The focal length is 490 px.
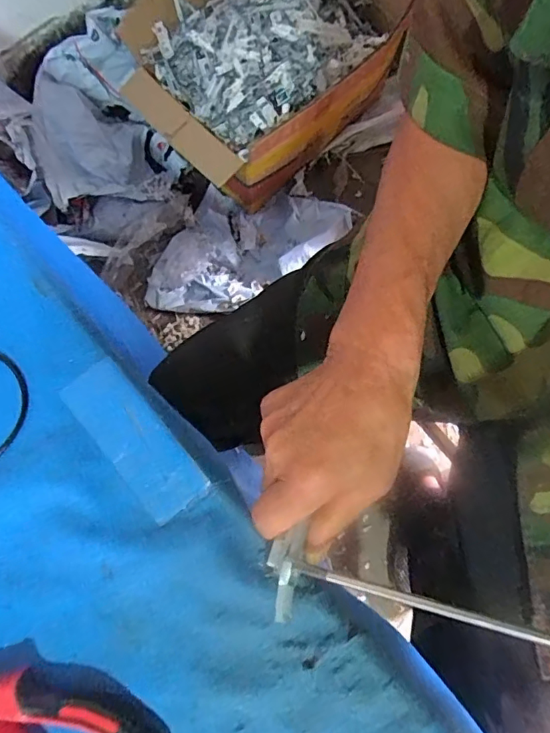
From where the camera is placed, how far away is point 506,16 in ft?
0.809

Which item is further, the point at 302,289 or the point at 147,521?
the point at 302,289

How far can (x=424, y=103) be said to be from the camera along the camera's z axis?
30.7cm

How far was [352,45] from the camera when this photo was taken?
0.874m

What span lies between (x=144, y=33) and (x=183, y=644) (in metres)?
0.939

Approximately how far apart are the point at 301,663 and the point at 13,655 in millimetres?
171

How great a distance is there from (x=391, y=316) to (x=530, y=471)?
215 millimetres

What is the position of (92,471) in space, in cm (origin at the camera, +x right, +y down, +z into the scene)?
(-11.7, 6.6, 32.6)

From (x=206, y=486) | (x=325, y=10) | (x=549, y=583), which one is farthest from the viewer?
(x=325, y=10)

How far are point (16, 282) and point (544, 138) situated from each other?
35.3 centimetres

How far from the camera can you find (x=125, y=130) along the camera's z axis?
3.065 ft

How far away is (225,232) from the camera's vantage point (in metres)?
1.025

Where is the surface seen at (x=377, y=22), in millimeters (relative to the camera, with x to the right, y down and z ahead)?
(198, -661, 879)

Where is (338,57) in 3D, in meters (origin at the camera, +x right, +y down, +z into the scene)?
(0.118, -0.567, 0.846)

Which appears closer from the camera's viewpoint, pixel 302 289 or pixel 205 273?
pixel 302 289

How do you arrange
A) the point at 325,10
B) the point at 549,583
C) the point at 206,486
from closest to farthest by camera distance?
the point at 206,486, the point at 549,583, the point at 325,10

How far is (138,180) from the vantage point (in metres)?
0.939

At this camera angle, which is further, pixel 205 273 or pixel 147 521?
pixel 205 273

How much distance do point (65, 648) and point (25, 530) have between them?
0.074 metres

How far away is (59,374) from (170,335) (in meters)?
0.663

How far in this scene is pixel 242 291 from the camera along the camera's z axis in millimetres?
984

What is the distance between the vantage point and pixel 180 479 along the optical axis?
324mm

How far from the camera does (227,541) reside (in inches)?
12.37
